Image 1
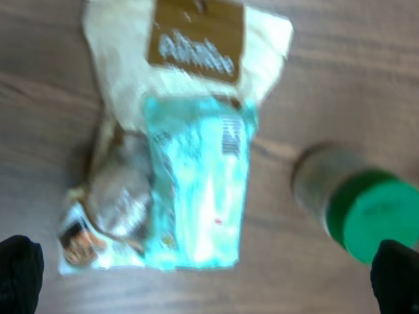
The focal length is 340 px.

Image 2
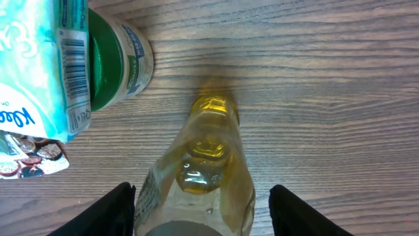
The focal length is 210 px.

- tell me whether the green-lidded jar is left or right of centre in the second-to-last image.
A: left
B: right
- B
